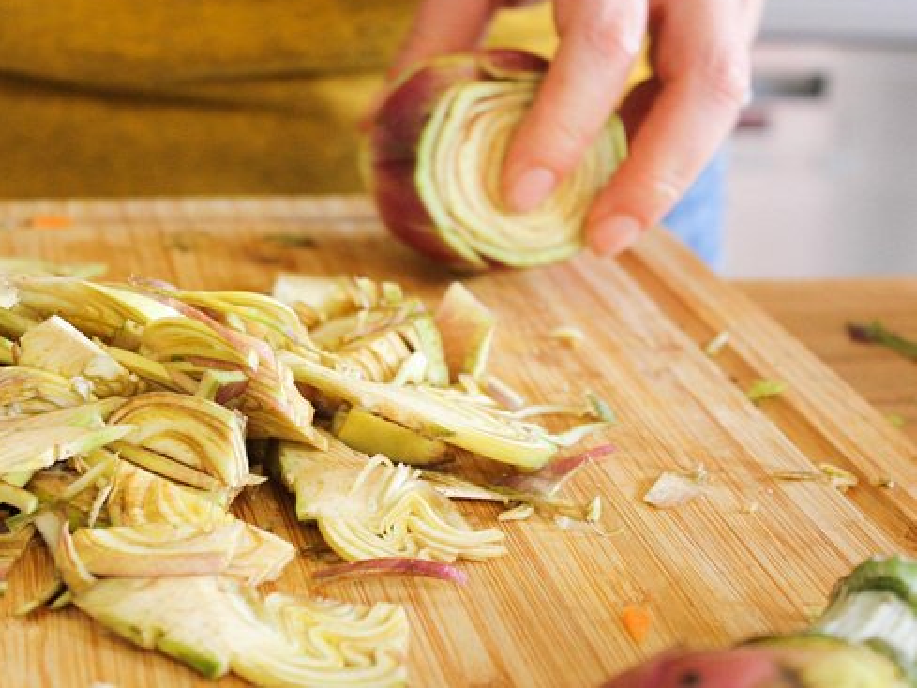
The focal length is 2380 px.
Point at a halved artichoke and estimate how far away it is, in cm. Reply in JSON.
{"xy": [467, 164], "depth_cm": 63.5}
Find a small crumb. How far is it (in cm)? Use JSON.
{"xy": [822, 475], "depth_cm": 54.1}
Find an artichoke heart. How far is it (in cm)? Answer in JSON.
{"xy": [439, 415], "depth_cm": 53.3}
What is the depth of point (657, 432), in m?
0.56
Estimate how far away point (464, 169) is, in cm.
63.5
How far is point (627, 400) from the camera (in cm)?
57.8
